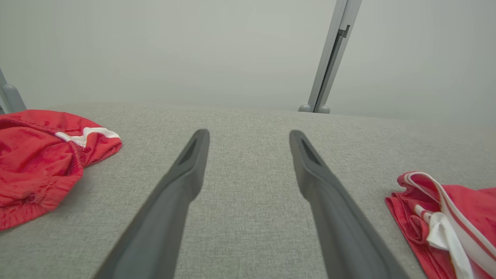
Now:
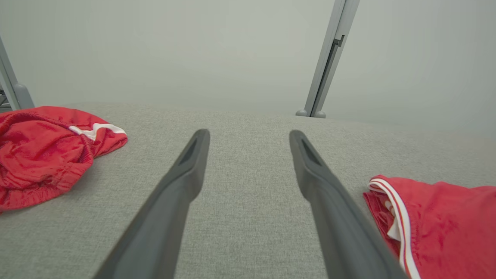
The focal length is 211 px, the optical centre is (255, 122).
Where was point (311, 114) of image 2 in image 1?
[315, 109]
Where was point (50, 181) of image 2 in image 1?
[33, 199]
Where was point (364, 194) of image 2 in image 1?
[387, 199]
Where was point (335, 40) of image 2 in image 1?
[339, 30]
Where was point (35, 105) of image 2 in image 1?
[25, 107]
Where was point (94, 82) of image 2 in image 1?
[87, 80]
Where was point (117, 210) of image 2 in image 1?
[112, 229]
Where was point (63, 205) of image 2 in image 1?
[50, 224]
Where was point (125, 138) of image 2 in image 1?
[119, 143]
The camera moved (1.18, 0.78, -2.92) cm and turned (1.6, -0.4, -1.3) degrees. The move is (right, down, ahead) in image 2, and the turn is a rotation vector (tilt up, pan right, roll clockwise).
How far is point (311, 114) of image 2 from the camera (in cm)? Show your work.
Same point in image 1: (315, 109)
Lens distortion: small
Corrected for the turn = (315, 109) rotated by (-1.6, 0.4, 1.3) degrees = (317, 116)
Disparity in x = 317 - 311 = 6 px, too small to triangulate
Depth by eye ≈ 78.5 cm
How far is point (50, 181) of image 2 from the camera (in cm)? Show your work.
Same point in image 1: (33, 199)
Lens distortion: too large to triangulate
Depth by eye ≈ 20.1 cm
